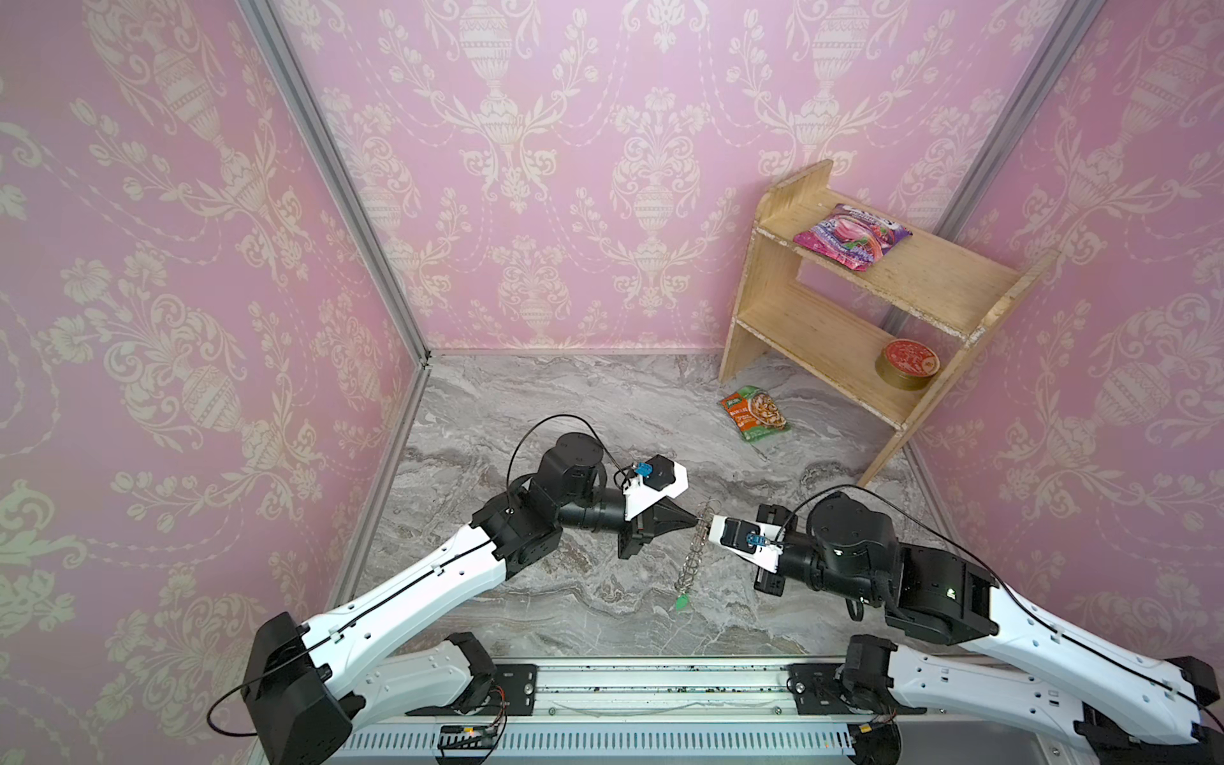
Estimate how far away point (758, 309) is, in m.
1.02
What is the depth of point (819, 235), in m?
0.78
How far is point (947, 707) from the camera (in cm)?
59.1
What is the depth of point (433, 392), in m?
1.15
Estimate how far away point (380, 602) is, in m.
0.44
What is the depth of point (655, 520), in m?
0.59
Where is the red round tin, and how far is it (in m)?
(908, 364), 0.866 m
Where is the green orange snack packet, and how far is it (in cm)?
(756, 415), 109.1 cm
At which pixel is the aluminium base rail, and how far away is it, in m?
(797, 701), 0.732 m
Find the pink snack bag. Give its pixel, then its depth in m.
(853, 237), 0.767 m
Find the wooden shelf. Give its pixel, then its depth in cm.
(897, 369), 86.1 cm
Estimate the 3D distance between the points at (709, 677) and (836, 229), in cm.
76.1
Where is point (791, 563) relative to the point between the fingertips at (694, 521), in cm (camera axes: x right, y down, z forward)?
9.4, 1.9, -10.5
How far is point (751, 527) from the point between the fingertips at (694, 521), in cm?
14.5
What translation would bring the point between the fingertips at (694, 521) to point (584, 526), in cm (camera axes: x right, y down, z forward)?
-14.4, -0.9, -5.5
